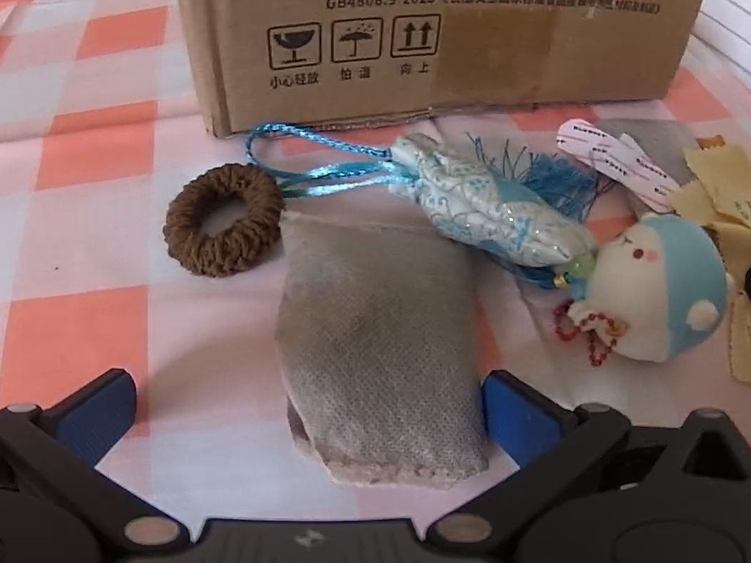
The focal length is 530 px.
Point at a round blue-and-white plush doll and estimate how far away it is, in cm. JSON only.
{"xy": [663, 291], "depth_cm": 12.7}
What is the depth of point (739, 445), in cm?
6.5
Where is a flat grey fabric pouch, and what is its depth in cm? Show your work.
Pixel: (378, 333)
Opposite edges: (278, 352), (477, 334)
Apparent span = sqrt((477 - 278)^2 + (352 - 334)^2) = 200 px
True span ≈ 5.9 cm
Distance from the camera = focal length * true span / apparent span = 530 * 5.9 / 200 = 15.6 cm
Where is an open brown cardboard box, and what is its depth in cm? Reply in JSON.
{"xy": [455, 36], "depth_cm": 20.0}
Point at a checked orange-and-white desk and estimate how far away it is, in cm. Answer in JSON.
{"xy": [28, 227], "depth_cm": 19.8}
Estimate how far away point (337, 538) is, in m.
0.060
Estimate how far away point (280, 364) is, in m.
0.161
